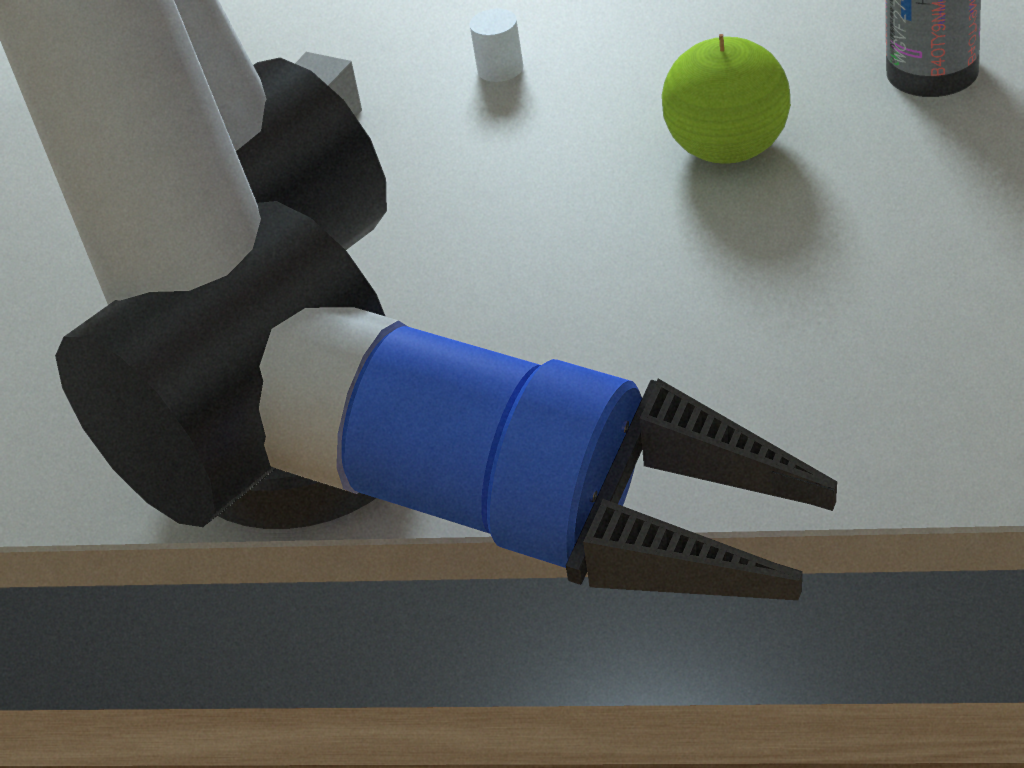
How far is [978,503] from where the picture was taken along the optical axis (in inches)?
38.55

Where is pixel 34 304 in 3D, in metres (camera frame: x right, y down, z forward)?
(-0.272, -0.045, 1.186)

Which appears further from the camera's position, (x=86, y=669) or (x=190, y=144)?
(x=86, y=669)

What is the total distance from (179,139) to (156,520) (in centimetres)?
26.7

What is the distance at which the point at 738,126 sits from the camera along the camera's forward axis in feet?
3.79

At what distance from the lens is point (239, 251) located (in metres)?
0.84

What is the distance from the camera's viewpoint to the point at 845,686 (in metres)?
1.78

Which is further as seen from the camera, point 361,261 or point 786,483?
point 361,261

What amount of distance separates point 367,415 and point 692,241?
0.38 m

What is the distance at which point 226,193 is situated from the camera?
33.36 inches

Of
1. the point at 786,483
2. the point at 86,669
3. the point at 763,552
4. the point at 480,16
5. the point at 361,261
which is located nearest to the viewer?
the point at 786,483

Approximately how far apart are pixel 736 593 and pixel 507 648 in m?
1.08

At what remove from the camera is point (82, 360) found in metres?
0.84

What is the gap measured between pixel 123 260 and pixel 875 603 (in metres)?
1.13

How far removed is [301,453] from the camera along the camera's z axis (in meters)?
0.83

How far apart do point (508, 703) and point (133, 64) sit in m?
1.06

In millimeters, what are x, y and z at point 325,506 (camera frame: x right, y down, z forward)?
(-91, 60, 1014)

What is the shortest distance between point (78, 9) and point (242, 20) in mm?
559

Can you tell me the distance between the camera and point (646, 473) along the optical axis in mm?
1022

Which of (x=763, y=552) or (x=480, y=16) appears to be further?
(x=480, y=16)

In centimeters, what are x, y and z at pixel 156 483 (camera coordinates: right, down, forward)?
(-14.7, 4.1, 86.1)

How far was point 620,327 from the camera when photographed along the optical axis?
1105mm

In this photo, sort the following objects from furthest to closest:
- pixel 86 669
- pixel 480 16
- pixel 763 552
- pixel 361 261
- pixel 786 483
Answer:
pixel 86 669 → pixel 480 16 → pixel 361 261 → pixel 763 552 → pixel 786 483
